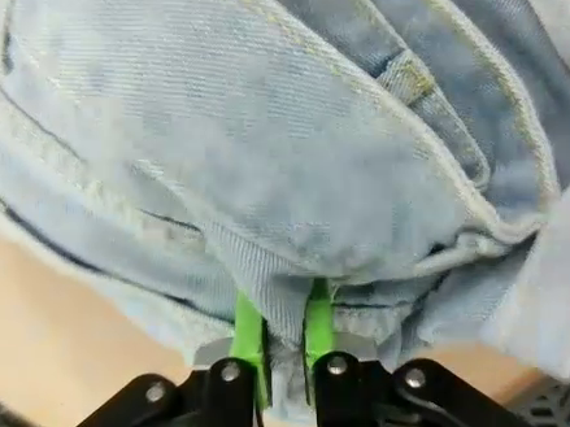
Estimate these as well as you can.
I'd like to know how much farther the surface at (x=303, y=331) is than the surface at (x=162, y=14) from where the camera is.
2.0 centimetres.
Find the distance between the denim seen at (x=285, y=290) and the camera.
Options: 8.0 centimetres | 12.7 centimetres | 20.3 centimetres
12.7 centimetres
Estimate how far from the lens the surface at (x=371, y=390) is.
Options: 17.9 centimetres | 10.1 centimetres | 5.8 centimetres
10.1 centimetres
